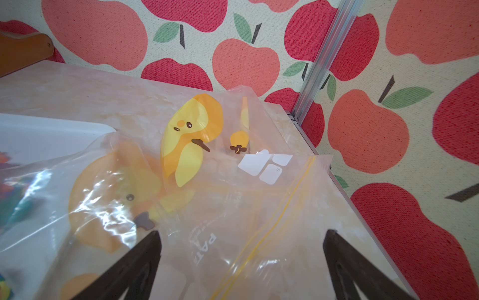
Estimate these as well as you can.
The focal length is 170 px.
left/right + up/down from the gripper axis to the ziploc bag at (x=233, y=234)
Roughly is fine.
left: 9mm; down: 79mm
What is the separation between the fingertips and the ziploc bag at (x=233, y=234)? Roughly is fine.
101mm
